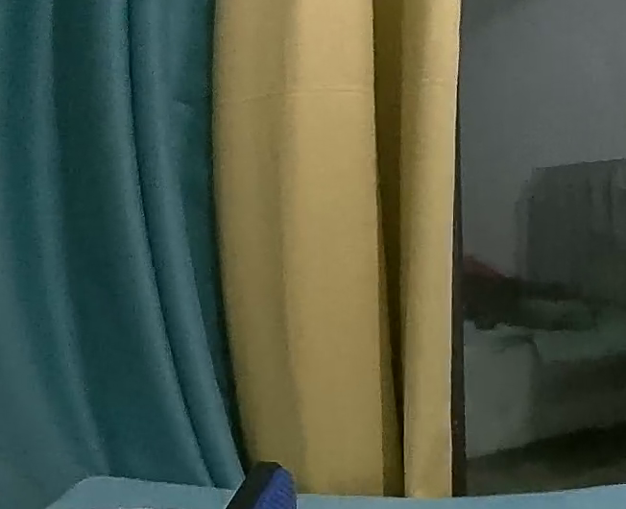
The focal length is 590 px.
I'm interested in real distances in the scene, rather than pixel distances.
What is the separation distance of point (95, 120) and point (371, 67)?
0.307 m

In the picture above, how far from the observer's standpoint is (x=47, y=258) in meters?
0.633

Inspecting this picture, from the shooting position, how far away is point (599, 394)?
4.293 feet

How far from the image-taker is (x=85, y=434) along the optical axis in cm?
68.3

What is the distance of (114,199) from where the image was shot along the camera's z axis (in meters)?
0.590

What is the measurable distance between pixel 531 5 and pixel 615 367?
898mm

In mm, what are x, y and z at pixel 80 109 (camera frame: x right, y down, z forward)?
(-257, -154, 589)

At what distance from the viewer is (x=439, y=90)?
1.990ft

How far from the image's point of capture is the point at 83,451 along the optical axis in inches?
26.99

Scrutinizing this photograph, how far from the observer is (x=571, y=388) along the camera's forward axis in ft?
4.285

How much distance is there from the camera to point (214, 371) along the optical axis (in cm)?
65.2

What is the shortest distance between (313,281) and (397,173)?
0.153 metres

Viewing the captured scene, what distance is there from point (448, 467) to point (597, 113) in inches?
36.69

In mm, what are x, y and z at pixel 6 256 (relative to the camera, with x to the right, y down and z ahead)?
(-356, -5, 611)

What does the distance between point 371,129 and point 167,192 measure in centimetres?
23.1

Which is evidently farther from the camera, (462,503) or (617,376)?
(617,376)

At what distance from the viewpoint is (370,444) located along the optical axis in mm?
659

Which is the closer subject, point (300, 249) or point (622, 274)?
point (300, 249)

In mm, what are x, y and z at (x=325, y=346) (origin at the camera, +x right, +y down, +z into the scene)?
(13, 99, 639)

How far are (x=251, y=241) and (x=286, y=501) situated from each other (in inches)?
21.82
